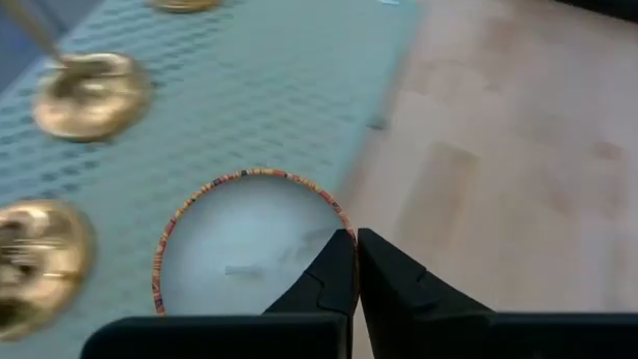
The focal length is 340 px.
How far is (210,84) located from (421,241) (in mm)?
221

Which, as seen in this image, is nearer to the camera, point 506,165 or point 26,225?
point 26,225

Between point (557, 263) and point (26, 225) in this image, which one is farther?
point (557, 263)

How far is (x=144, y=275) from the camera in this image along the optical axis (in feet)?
0.526

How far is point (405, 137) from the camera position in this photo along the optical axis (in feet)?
1.159

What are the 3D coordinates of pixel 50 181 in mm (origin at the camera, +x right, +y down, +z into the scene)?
(-148, 1, 183)

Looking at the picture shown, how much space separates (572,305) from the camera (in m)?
0.281

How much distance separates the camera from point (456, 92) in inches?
14.88

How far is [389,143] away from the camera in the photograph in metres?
0.350

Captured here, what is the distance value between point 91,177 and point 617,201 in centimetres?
43.9

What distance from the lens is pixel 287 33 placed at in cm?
23.0

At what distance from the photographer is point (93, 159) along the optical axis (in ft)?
0.619

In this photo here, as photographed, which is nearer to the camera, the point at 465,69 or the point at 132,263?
the point at 132,263

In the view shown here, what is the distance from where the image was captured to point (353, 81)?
0.692 ft

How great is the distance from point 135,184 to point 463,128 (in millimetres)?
314

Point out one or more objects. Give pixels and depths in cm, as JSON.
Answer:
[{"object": "orange-patterned candle tin", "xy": [244, 246], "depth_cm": 11.5}]

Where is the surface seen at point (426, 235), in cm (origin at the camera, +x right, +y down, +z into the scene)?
(9.9, 5.2, 30.8)

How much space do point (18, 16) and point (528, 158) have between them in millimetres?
405
